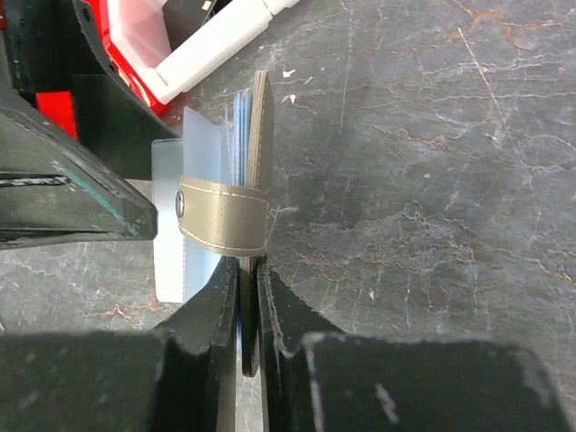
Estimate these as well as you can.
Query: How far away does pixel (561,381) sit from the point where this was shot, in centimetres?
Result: I'd estimate 17.8 centimetres.
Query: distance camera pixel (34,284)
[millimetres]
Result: Its depth is about 412 millimetres.
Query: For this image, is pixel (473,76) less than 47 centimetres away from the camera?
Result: Yes
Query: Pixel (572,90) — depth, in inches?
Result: That's 8.2 inches.
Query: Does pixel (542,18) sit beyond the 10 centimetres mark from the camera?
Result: Yes
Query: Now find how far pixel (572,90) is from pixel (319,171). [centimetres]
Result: 14.0 centimetres
